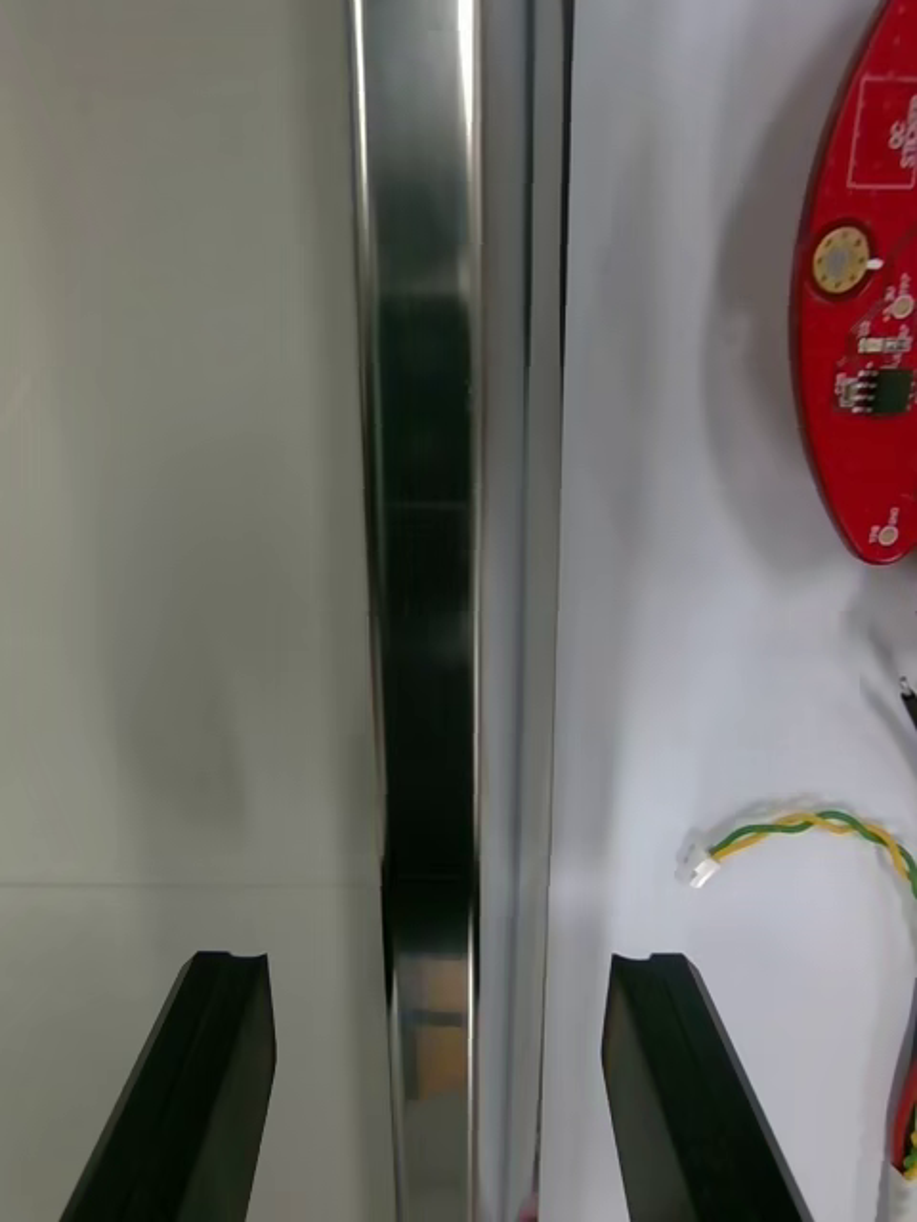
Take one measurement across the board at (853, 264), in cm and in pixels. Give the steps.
Physical size ~ 4.9 cm
Edge pixels: (853, 63), (853, 552)
Size in the image = 552 - 63 = 489 px
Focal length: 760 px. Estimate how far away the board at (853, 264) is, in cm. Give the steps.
Distance = focal length * physical size / size in the image = 760 * 4.9 / 489 = 7.6 cm
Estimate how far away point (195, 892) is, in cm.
12.2
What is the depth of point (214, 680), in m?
0.11
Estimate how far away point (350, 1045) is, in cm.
13.3
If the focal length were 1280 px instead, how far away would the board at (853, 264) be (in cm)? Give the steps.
Distance = focal length * physical size / size in the image = 1280 * 4.9 / 489 = 12.8 cm
